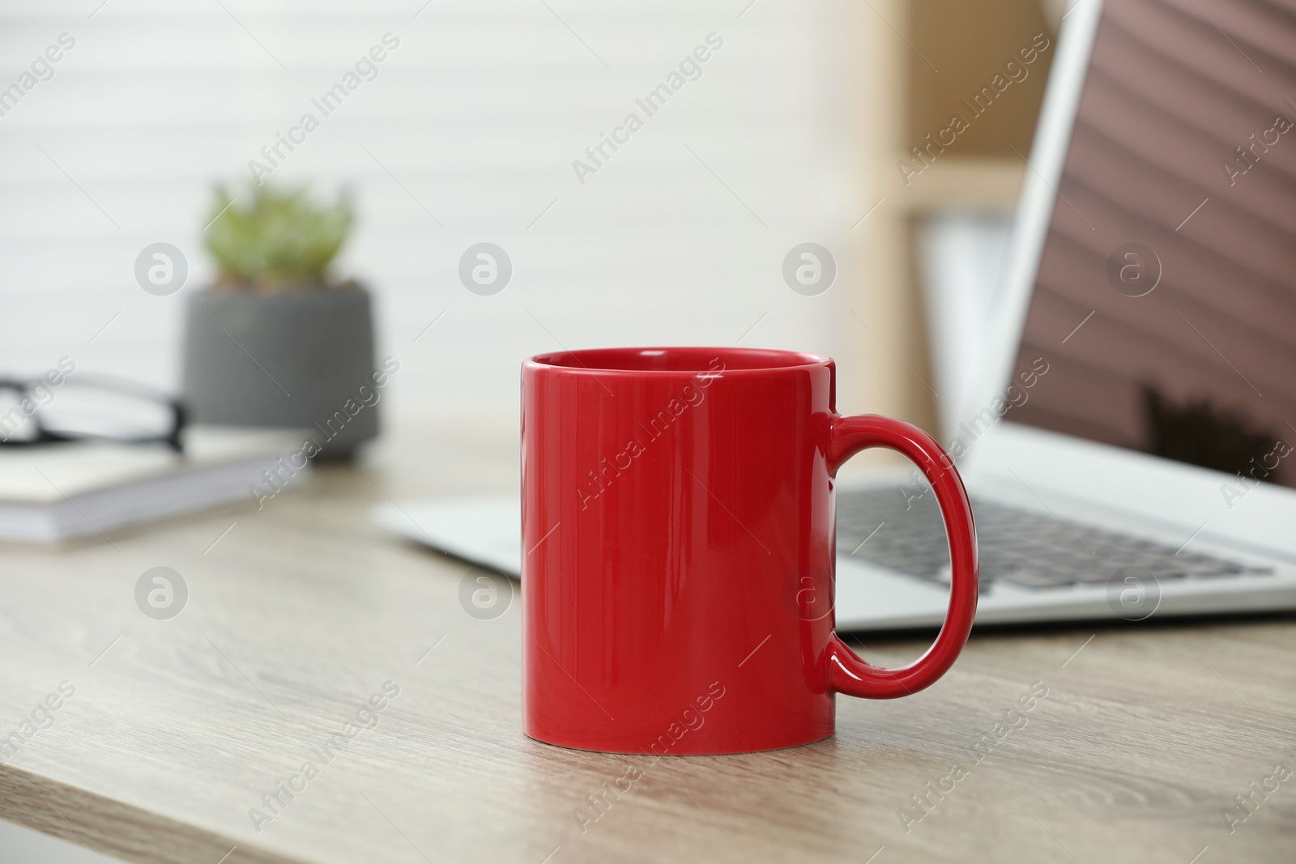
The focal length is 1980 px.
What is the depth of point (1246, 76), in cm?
68.7
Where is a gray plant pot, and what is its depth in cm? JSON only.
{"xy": [283, 364], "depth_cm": 92.4}
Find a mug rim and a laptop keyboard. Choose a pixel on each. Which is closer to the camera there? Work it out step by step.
Mug rim: at (684, 351), depth ≈ 55.8 cm
Laptop keyboard: at (1004, 546), depth ≈ 66.0 cm
Comparison: 55.8 < 66.0
Closer: mug rim
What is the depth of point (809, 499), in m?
0.518
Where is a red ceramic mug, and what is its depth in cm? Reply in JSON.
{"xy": [697, 551], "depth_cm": 50.6}
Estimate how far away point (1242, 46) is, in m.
0.691
